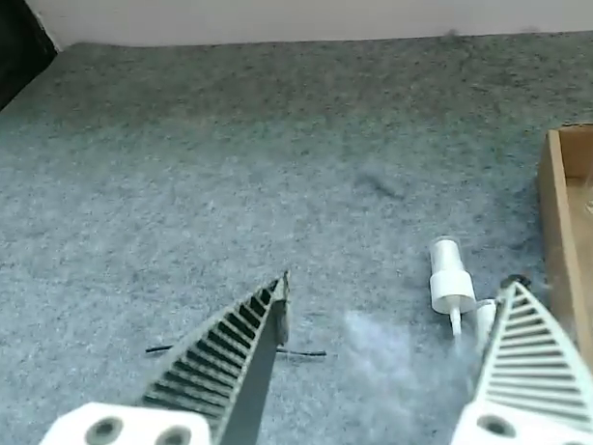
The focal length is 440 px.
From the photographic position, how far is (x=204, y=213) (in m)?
0.323

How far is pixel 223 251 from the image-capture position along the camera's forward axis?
299mm

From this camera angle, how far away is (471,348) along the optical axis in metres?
0.227

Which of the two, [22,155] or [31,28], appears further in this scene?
[31,28]

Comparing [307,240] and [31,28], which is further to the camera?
[31,28]

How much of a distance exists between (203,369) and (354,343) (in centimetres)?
16.3

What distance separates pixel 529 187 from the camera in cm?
28.2

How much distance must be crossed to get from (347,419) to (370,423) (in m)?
0.012

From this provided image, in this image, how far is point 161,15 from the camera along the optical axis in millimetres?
454

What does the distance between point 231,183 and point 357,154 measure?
3.90 inches

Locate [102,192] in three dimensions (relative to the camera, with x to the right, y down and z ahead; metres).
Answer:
(-0.158, -0.024, 0.359)

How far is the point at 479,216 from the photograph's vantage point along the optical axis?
276 mm

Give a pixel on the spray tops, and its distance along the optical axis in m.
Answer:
(449, 275), 0.235 m

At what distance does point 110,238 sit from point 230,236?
9.4 centimetres

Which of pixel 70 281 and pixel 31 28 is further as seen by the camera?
pixel 31 28

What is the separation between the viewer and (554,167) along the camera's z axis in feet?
0.783

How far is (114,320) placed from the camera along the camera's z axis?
0.929 feet

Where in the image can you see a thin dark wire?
(301, 353)

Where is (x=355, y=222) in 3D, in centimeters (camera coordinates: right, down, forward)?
(4.0, 0.0, 29.2)
